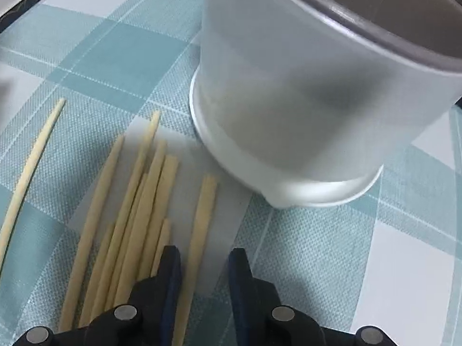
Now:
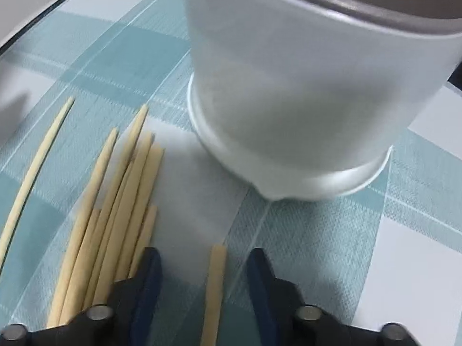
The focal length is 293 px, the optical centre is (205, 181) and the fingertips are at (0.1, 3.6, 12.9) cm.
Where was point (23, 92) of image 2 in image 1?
[8, 91]
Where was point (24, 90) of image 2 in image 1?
[10, 89]
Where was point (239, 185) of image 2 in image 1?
[244, 192]
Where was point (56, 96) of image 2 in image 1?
[45, 96]
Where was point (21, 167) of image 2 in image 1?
[11, 174]
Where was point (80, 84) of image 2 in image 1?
[70, 84]
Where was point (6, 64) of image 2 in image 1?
out of view
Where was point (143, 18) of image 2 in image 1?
[134, 15]
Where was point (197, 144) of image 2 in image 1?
[200, 150]
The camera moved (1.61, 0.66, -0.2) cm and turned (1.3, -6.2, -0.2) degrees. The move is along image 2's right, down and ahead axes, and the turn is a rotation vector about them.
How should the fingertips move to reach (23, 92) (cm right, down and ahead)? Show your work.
In image 1: (8, 91)
Lens distortion: too large to triangulate
Depth by eye ≈ 16.1 cm
Right of the camera ≈ -12.1 cm
Down from the camera ≈ -5.9 cm
From the fingertips = (right, down, depth) − fingertips = (-12.1, -5.9, 16.1) − (0.1, 3.6, 12.9) = (-12.2, -9.5, 3.2) cm
Would the fingertips close on that exact spot? no
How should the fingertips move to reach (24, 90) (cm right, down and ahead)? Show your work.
In image 1: (10, 89)
Lens distortion: too large to triangulate
Depth by eye ≈ 16.2 cm
Right of the camera ≈ -12.1 cm
Down from the camera ≈ -6.1 cm
From the fingertips = (right, down, depth) − fingertips = (-12.1, -6.1, 16.2) − (0.1, 3.6, 12.9) = (-12.2, -9.7, 3.3) cm
Would the fingertips close on that exact spot? no
